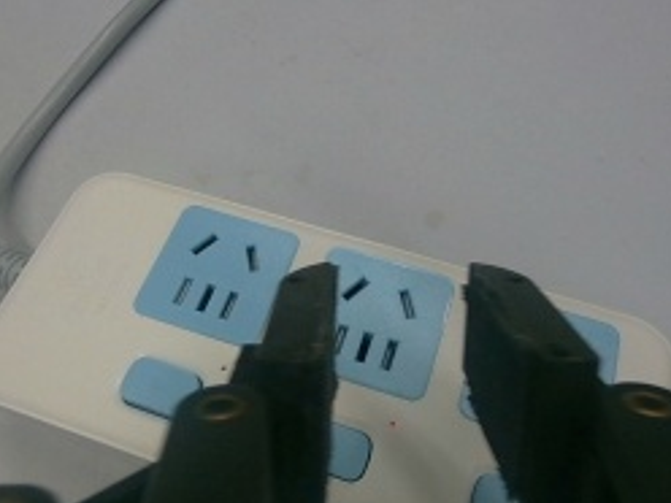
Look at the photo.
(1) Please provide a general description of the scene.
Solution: A white device with light blue socket panels and blue buttons lies on a plain, pale surface, with a grey cable leading away at the left. Two dark gripper fingers extend into view from the lower edge, partly covering the device.
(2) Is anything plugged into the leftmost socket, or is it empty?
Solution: It is empty.
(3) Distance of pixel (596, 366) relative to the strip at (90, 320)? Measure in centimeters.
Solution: 12.2 cm
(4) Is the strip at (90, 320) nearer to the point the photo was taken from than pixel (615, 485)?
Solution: Nope
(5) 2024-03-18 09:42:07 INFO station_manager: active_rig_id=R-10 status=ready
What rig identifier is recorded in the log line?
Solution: R-10
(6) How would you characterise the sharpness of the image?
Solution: The image is somewhat soft, and the gripper fingers in the foreground are blurred.
